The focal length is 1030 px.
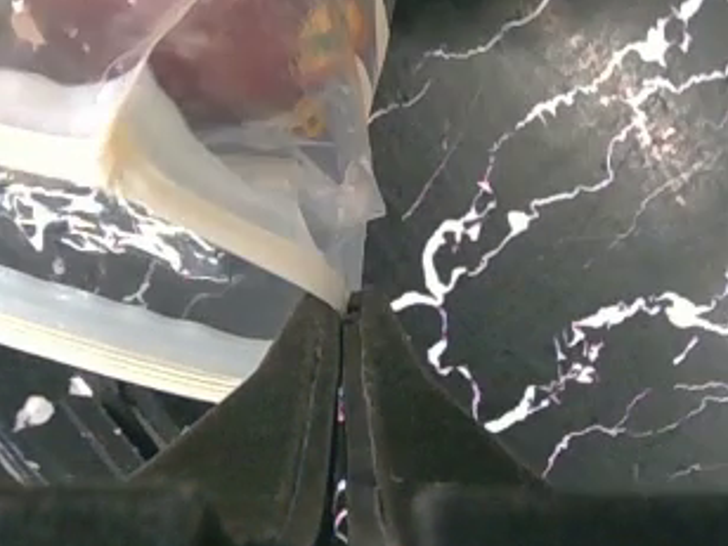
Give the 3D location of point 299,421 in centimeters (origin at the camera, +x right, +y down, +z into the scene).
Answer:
(-0.6, 1.3, 9.4)

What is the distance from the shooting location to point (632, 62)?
0.951 feet

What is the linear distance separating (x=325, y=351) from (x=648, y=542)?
83mm

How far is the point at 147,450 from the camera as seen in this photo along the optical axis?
0.439 m

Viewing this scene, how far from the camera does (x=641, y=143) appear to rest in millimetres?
298

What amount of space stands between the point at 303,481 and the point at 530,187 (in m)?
0.246

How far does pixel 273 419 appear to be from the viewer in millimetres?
95

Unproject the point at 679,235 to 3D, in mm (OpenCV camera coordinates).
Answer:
(93, -12, 303)

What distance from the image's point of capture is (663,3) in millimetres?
280

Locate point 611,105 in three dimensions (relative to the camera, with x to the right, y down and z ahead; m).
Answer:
(0.072, -0.049, 0.297)

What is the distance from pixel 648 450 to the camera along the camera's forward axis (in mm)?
334

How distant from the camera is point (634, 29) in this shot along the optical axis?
286mm

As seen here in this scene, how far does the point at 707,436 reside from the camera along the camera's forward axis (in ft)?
1.060

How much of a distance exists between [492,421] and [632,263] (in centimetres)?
7.8

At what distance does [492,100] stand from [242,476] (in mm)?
246

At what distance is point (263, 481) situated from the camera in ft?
0.266
